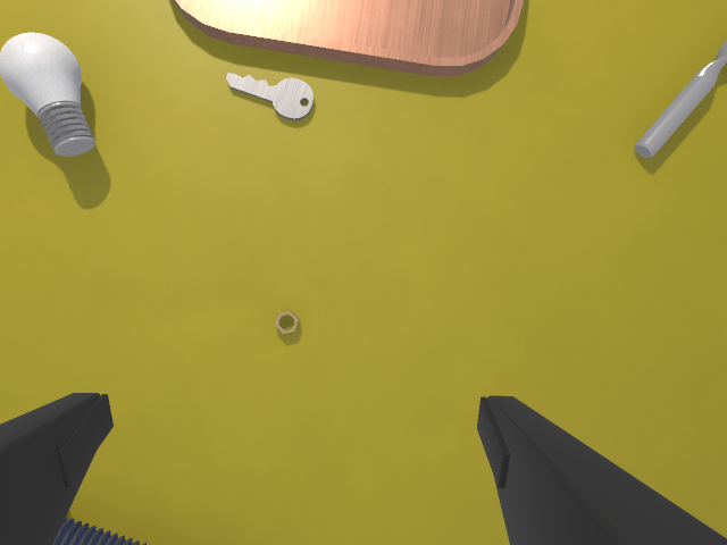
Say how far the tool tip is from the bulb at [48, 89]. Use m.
0.187 m.
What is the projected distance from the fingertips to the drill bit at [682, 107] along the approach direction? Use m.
Around 0.168 m forward.
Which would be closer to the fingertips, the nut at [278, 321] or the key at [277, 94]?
The nut is the nearer one.
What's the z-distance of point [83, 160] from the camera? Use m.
That's 0.227 m.
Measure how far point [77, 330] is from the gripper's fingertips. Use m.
My estimate: 0.173 m.
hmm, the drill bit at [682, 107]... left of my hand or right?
It's right for the drill bit at [682, 107].
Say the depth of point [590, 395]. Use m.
Point [590, 395] sits about 0.240 m away.
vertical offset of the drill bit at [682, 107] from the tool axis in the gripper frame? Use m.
0.048 m up in the wrist view.
